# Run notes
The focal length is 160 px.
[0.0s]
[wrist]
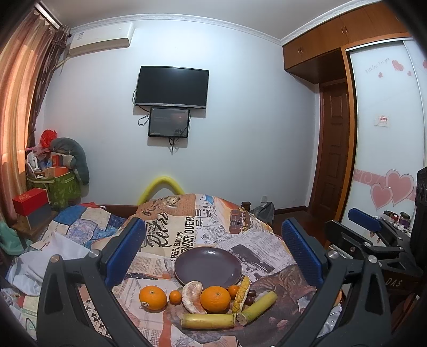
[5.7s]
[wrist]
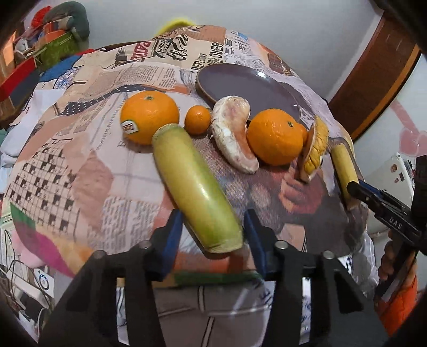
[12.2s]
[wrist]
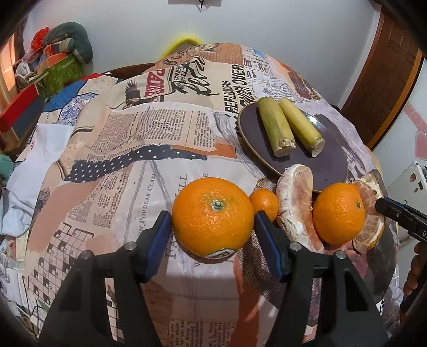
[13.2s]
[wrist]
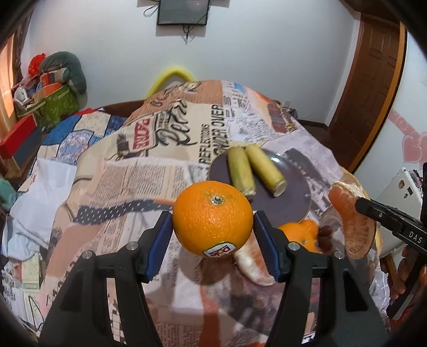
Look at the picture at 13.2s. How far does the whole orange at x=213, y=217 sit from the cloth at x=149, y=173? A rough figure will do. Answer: Approximately 20 cm
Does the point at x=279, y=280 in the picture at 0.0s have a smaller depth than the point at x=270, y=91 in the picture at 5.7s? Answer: No
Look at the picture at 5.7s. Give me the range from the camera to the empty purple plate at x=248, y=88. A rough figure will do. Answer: Approximately 28 cm
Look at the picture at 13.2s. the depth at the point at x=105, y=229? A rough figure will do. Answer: Approximately 19 cm
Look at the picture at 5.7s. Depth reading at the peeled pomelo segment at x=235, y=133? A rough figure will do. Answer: Approximately 17 cm
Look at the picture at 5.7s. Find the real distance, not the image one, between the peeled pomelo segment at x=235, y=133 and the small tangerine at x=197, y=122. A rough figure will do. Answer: Approximately 4 cm
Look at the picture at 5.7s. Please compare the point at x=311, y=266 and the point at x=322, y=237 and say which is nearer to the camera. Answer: The point at x=311, y=266
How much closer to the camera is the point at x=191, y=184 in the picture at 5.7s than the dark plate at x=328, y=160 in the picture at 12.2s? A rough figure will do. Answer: 10 cm
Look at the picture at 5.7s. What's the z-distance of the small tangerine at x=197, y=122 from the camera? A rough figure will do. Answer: Approximately 17 cm
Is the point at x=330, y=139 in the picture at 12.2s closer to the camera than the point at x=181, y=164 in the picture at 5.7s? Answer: No
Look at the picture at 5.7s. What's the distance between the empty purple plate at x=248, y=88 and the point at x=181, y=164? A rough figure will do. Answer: Approximately 23 cm
